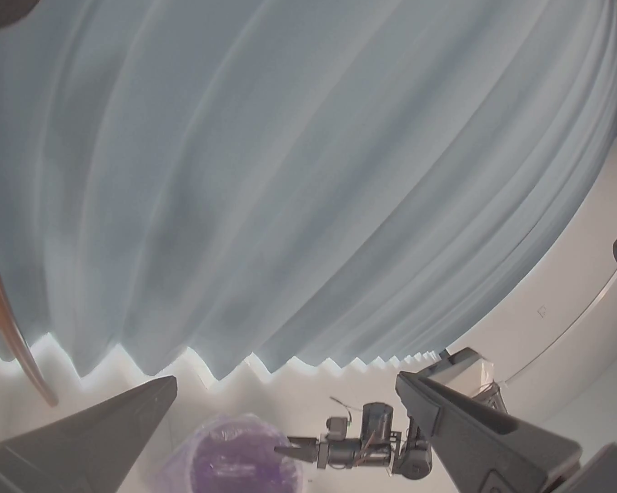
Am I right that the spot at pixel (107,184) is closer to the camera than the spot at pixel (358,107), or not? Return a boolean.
True
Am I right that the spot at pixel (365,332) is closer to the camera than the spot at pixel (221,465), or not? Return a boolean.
False
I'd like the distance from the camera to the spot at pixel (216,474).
334mm.
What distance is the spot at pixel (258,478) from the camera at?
368mm.
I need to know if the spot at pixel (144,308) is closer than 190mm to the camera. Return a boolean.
False
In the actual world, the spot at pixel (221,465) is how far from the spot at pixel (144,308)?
376mm.
